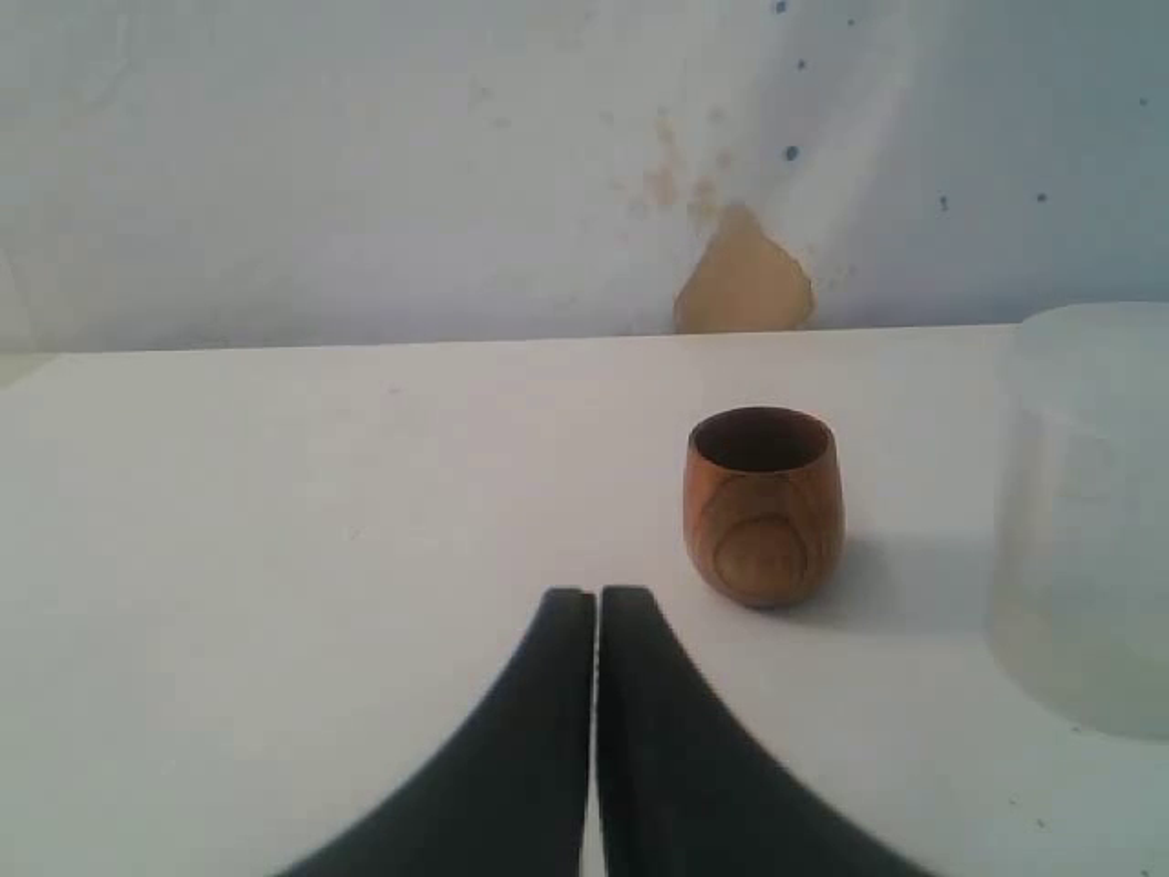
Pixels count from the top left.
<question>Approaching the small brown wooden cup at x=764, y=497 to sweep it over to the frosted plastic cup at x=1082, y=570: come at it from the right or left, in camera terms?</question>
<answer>Left.</answer>
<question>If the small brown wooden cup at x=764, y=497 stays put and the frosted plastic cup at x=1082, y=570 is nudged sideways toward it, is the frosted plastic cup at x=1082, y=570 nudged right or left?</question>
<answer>Left.</answer>
